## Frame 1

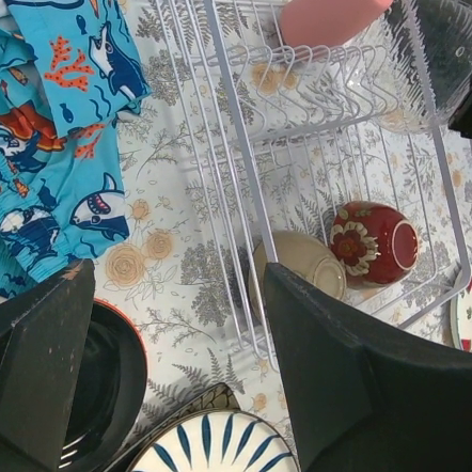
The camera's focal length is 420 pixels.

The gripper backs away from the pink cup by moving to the left.
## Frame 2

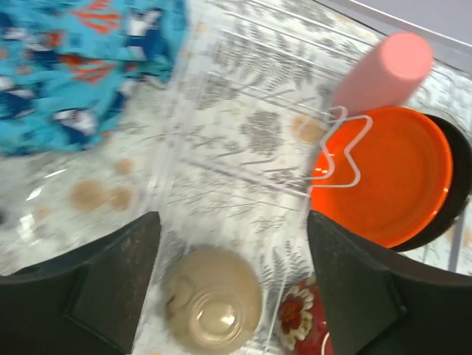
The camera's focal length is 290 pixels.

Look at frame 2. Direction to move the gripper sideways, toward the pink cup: right.
